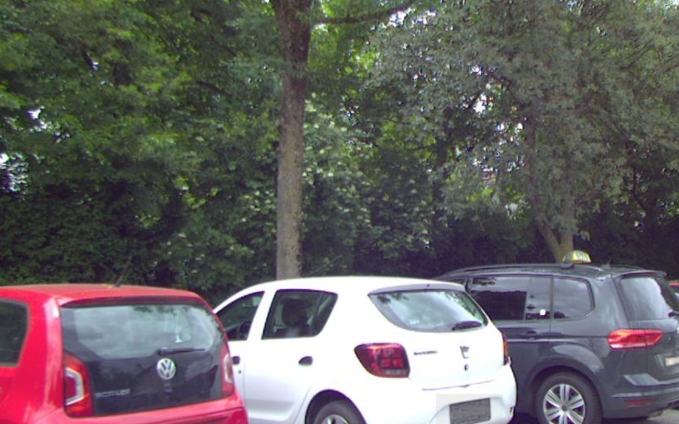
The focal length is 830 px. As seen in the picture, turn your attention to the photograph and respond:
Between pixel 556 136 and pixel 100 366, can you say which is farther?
pixel 556 136

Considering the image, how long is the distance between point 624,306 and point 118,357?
4617 millimetres

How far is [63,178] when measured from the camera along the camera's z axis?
1466 cm

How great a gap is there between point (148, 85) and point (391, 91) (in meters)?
6.26

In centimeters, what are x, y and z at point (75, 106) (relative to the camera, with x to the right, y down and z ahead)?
(-457, -174, 1480)

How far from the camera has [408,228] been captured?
19.8 metres

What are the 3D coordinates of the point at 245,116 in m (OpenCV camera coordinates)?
(-1.88, -1.84, 17.13)

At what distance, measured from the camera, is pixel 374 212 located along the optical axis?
19.8 metres

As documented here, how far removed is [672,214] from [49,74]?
2039 centimetres

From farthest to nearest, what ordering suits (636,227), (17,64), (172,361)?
(636,227)
(17,64)
(172,361)

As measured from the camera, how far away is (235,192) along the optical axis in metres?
16.7

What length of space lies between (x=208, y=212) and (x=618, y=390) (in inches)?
436

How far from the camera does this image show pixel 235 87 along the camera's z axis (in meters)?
17.5

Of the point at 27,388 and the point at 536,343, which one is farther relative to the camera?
the point at 536,343

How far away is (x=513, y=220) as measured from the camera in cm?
2282

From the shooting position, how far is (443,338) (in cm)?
618

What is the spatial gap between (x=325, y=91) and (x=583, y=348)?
10970mm

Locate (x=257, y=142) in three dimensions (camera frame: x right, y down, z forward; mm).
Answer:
(-1600, -1298, 16633)

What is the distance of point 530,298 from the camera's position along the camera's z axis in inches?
319

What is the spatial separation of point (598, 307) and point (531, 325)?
70 cm

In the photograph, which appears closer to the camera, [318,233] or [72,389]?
[72,389]

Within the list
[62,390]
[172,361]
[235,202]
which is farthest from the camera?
[235,202]

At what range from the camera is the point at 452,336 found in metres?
6.25
